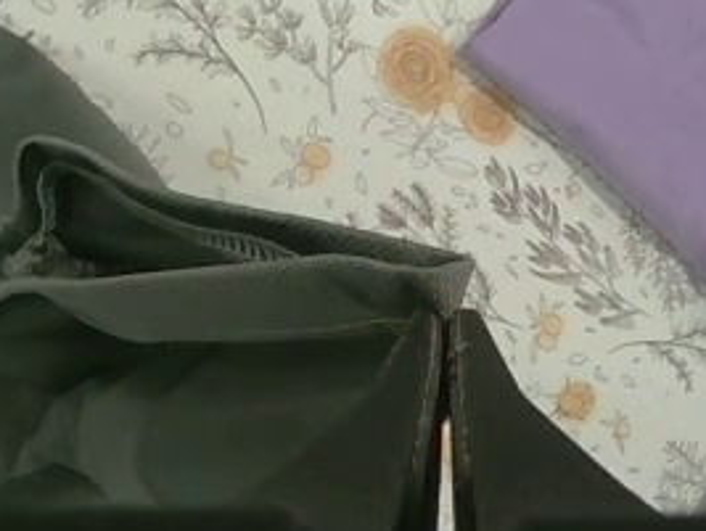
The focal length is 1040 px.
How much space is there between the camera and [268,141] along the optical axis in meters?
0.456

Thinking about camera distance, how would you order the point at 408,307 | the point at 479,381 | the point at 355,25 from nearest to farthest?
the point at 479,381 → the point at 408,307 → the point at 355,25

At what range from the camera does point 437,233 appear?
0.478 m

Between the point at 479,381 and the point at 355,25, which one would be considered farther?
the point at 355,25

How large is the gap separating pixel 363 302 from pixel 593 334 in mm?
358

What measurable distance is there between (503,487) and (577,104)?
41.3cm

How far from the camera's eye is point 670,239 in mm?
493

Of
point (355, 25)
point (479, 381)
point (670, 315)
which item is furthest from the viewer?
point (670, 315)

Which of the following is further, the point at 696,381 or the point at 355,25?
the point at 696,381

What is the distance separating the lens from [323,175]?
46.3 cm

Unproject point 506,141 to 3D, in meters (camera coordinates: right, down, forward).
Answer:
(0.074, -0.060, 0.491)

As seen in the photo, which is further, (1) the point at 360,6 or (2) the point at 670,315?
(2) the point at 670,315

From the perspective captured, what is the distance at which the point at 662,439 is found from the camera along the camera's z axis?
0.508 metres

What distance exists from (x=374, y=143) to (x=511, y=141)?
7.0 cm

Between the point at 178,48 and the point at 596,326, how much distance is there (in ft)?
0.767

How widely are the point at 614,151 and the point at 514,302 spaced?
0.085 m

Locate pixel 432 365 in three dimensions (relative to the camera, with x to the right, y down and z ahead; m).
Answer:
(0.009, 0.011, 0.121)

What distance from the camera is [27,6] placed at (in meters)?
0.428

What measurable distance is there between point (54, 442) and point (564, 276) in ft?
0.811

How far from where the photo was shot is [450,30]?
486mm

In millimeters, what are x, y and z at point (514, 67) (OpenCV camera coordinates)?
(75, -92, 473)

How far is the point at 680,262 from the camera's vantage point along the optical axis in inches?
20.37

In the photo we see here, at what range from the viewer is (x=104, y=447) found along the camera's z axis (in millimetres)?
339
